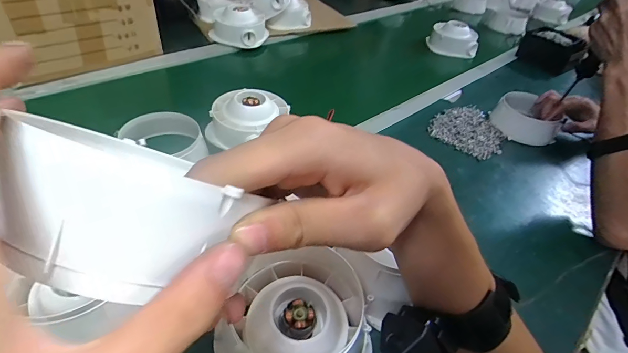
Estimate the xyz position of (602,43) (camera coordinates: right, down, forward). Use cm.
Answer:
(40.9, -18.9, 48.3)

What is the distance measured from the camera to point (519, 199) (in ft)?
1.807

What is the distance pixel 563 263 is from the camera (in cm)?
46.3

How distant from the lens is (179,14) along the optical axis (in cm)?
91.3

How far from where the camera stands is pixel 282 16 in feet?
3.009

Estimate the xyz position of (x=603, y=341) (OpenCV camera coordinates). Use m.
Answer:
(0.502, 0.287, 0.592)

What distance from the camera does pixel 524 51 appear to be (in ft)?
3.347

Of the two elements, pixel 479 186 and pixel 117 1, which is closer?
pixel 479 186

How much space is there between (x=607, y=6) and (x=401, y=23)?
976 millimetres

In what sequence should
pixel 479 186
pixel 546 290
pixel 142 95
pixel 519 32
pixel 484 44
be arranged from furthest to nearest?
pixel 484 44 → pixel 519 32 → pixel 142 95 → pixel 479 186 → pixel 546 290

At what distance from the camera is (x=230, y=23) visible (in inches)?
32.15

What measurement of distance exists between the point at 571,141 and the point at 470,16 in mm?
903

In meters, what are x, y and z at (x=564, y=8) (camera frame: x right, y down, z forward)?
(0.931, -0.626, 1.268)

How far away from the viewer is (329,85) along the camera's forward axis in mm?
1165

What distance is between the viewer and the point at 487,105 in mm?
755

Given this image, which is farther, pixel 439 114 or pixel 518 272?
pixel 439 114

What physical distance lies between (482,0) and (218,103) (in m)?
1.181

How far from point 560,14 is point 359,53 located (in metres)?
0.760

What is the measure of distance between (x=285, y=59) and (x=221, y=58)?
22.4 centimetres

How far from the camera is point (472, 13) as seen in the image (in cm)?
131.8

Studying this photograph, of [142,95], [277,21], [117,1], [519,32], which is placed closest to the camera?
[117,1]

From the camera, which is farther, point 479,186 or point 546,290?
point 479,186

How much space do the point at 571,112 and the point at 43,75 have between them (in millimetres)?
1005
